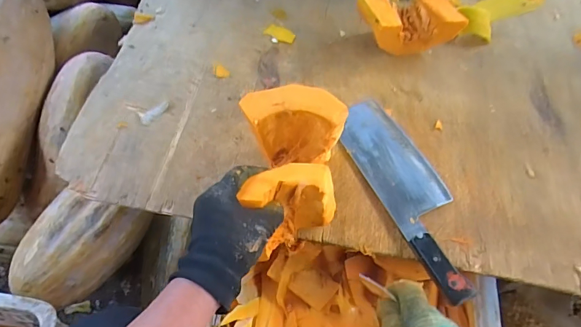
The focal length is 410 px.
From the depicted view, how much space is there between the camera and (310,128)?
44.9 cm

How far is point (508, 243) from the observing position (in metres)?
0.452

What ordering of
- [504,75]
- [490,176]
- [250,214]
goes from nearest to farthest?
[250,214]
[490,176]
[504,75]

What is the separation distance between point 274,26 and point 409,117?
241 mm

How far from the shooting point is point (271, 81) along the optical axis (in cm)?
57.3

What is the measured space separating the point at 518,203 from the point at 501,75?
7.57 inches

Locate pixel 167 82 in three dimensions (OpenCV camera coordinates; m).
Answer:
(-0.173, -0.114, 0.573)

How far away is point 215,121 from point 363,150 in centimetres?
19.9

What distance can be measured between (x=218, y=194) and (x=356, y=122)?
0.787 feet

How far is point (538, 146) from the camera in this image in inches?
20.08

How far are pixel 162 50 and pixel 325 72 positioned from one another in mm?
240

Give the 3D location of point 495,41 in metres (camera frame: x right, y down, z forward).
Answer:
(0.297, -0.177, 0.593)

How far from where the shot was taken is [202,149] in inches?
20.75

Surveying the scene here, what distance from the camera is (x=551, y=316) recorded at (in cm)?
67.5

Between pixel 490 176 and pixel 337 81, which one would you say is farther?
pixel 337 81

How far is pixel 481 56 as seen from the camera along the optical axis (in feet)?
1.903

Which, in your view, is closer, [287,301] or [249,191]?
[249,191]

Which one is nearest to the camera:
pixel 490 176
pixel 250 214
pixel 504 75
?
pixel 250 214

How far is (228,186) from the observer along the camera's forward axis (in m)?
0.367

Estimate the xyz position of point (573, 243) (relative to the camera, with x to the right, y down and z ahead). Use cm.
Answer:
(31.5, 8.8, 45.4)

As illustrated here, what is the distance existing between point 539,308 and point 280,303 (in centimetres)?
46.0

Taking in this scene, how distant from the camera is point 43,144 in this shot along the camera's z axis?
2.097 ft
